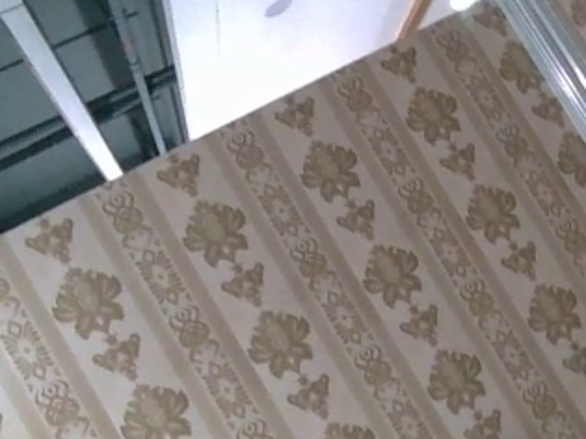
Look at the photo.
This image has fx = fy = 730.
what is distance of the spot at (227, 21) to the camera
(Unit: meters) No need to be exact.
Answer: 3.12 meters.
Give the depth of the spot at (140, 146) relative to the camera. (Unit: meters) No need to be exact.
Answer: 5.35 meters.
The spot at (402, 175): less than 2 meters from camera? Yes or no?
Answer: Yes.
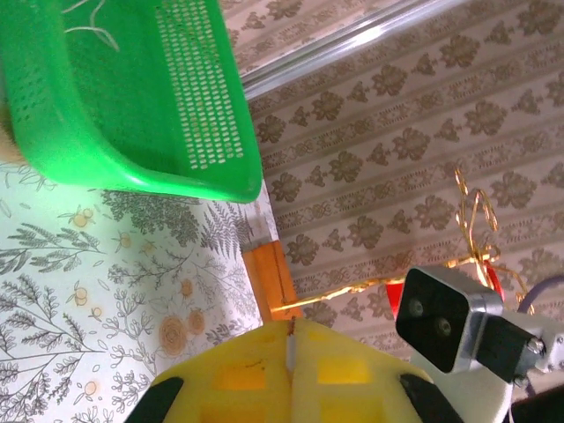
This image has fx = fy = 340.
what is distance of the spot at (124, 205) to the camera
(Unit: meters) No need to be exact.
Answer: 0.33 meters.
Give the depth of the spot at (248, 262) relative to the camera. (Unit: meters) No need to be exact.
Answer: 0.52 meters.
The spot at (144, 214): less than 0.79 meters from camera? Yes or no?
Answer: Yes.
